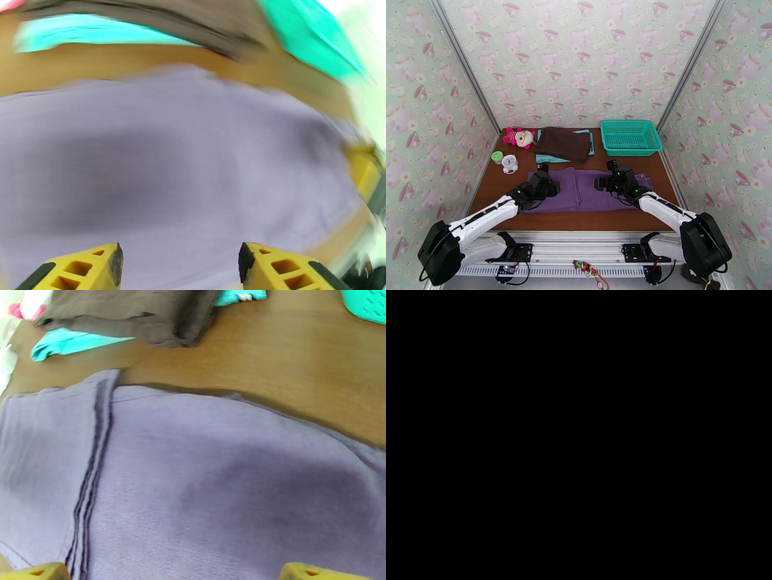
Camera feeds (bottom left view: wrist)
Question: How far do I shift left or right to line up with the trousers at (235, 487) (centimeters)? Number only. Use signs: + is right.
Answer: 3.5

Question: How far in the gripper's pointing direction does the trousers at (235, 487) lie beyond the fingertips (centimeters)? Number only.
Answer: 8.6

